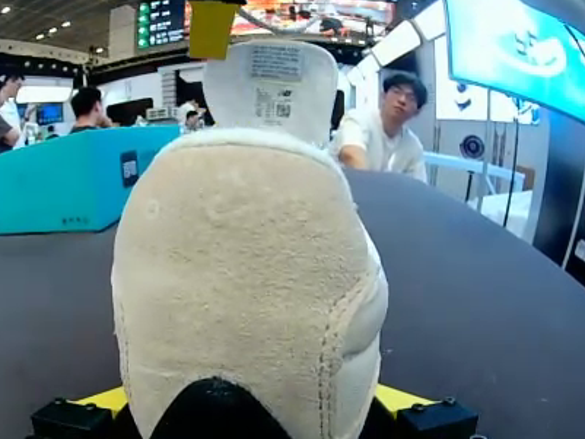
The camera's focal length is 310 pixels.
lens-to-pixel (277, 406) distance ... 6 cm.
pixel (391, 123) z distance from camera ... 136 cm.
pixel (88, 70) range from camera ... 601 cm.
pixel (464, 395) observed depth ... 13 cm.
pixel (137, 334) camera range ... 6 cm.
far object pixel (59, 317) vs pixel (295, 318) ... Pixel (59, 317).
Distance (pixel (391, 123), pixel (464, 395)) ... 140 cm.
Distance (pixel (277, 406), pixel (59, 317)) ... 21 cm.
